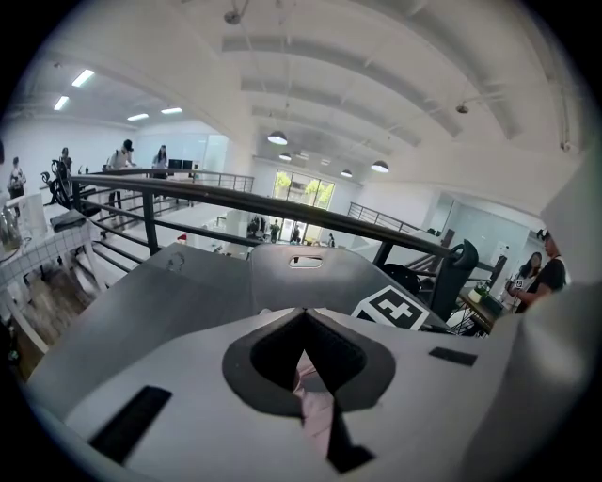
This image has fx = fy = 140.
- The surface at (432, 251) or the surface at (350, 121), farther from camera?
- The surface at (350, 121)
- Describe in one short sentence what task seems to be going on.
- No clear manipulation task is visible; the camera just looks over a railing into a large room with people in it.
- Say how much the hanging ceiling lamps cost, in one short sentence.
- I can't tell what the lamps cost from the photo.
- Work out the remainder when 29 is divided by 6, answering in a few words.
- The remainder is 5.
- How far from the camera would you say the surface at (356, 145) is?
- 459cm
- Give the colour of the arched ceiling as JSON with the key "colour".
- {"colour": "white"}
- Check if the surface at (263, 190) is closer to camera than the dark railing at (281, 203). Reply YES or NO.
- NO
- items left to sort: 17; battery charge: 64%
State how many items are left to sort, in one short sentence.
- There are 17 items left to sort.
